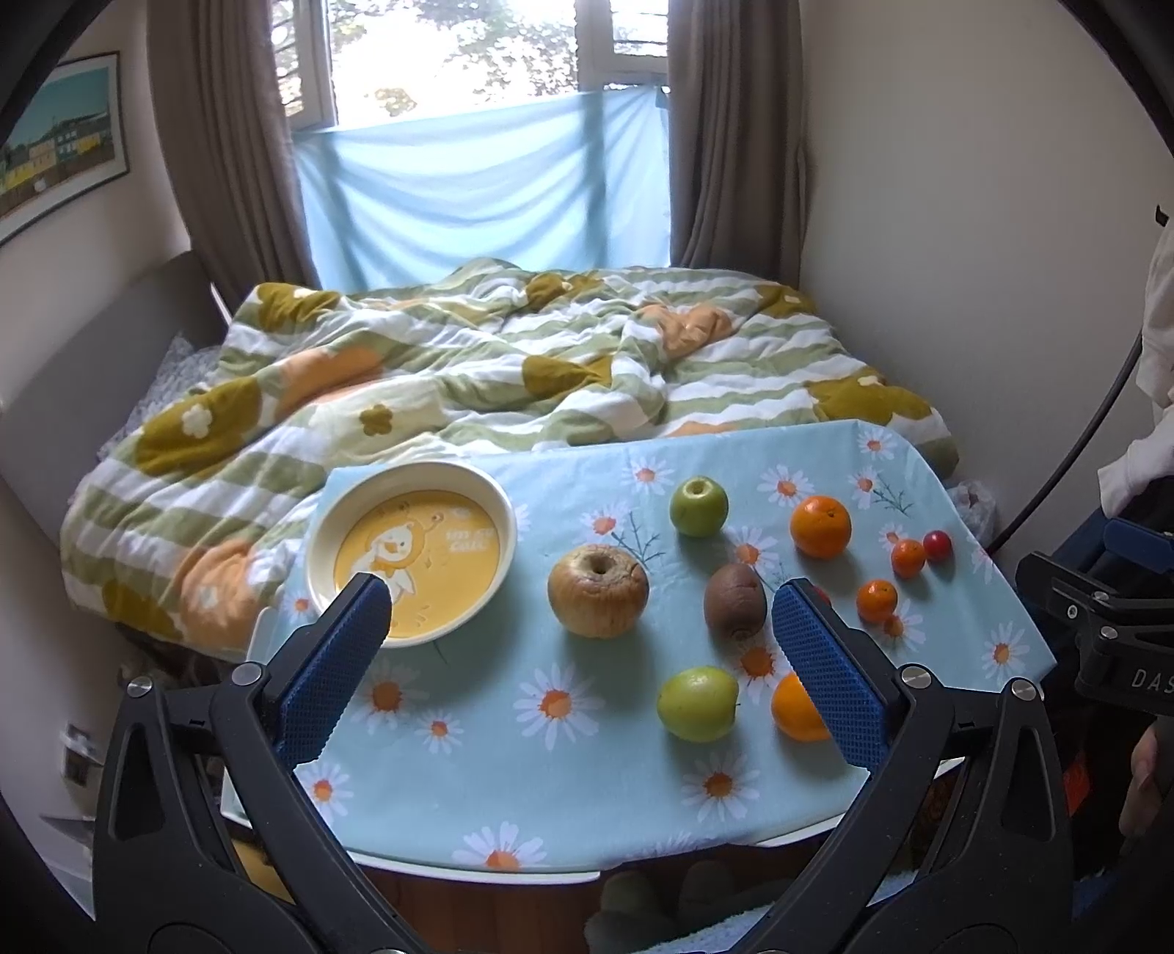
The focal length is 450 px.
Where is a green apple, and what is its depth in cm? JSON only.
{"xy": [698, 508], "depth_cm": 36.7}
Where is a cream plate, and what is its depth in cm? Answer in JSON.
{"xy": [434, 528], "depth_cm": 40.6}
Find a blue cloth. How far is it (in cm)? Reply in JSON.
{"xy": [560, 180], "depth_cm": 136.2}
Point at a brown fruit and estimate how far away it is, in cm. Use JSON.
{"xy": [735, 601], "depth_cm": 30.7}
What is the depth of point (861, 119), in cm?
78.7
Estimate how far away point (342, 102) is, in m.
1.048
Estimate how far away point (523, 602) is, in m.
0.355
